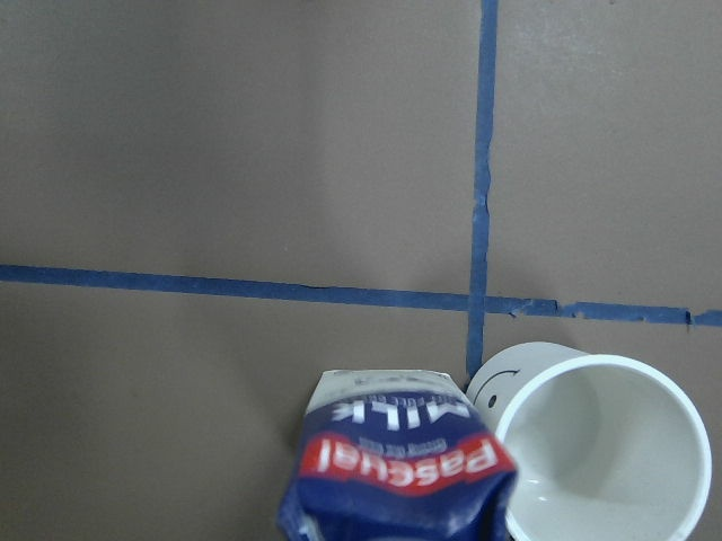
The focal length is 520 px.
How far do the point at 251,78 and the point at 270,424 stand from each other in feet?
0.675

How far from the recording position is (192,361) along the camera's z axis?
308 mm

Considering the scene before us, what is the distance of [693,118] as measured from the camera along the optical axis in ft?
1.049

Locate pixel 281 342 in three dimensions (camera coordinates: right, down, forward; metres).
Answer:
(-0.047, 0.041, 0.311)

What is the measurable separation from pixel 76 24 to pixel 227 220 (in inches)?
5.77

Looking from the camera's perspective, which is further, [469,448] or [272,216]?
[272,216]

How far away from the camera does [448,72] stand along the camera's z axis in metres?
0.317

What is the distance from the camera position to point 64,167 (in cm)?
30.8

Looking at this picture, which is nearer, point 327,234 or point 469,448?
point 469,448

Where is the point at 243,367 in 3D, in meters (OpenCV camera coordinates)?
(-0.070, 0.056, 0.309)

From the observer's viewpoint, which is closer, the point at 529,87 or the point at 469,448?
the point at 469,448

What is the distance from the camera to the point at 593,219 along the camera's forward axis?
318mm

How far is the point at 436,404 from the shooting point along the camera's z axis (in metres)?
0.233

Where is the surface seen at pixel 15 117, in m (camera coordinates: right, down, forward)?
(-0.204, -0.092, 0.308)

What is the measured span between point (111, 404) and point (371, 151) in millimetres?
215

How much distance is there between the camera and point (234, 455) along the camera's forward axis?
30.9 cm

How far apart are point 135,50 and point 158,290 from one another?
0.469ft

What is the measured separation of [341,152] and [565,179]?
0.137 meters

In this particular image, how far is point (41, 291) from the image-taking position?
307 mm

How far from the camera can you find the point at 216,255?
31.0cm

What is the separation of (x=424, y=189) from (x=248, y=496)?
211 millimetres
